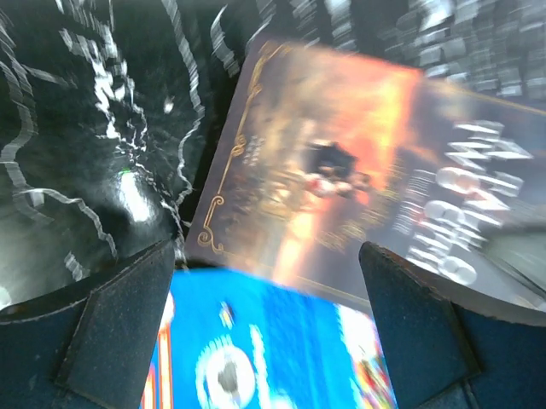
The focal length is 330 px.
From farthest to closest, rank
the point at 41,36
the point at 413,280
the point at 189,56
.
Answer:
the point at 189,56 → the point at 41,36 → the point at 413,280

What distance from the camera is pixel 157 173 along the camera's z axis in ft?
0.678

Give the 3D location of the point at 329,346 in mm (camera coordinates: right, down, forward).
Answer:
(38, 94, 225)

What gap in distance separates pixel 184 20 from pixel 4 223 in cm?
15.5

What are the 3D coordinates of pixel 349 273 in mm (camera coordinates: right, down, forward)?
(45, 39, 198)

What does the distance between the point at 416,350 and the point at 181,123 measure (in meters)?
0.180

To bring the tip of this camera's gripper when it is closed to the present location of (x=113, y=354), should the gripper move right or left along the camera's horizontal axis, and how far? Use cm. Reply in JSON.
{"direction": "left", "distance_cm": 4.3}

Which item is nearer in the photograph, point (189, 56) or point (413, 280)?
point (413, 280)

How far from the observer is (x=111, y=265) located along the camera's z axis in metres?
0.199

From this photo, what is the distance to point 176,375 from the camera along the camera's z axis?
180mm

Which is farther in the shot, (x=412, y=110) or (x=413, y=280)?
(x=412, y=110)

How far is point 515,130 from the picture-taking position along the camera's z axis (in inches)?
7.52

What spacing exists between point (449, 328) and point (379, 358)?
18.8cm

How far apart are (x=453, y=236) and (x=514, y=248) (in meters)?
0.031

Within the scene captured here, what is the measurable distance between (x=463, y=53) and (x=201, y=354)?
38.6 cm

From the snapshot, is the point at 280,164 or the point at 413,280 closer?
the point at 413,280

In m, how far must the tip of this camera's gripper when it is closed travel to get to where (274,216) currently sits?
0.054

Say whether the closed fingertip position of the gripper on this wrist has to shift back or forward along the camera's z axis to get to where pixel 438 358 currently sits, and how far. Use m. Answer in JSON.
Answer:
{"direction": "back", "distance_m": 0.067}

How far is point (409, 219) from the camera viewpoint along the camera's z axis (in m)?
0.193

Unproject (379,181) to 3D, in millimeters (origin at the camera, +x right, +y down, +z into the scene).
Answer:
(62, -15, 197)

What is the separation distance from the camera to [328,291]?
0.652 feet

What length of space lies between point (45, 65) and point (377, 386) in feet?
0.946

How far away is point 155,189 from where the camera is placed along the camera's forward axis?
0.207 m

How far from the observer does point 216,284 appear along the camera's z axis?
0.655 ft

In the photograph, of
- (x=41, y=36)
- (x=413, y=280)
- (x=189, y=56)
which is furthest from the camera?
(x=189, y=56)

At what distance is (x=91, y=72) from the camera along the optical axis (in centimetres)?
18.3

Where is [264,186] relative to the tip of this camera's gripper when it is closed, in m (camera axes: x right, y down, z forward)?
(-0.004, -0.032, 0.052)
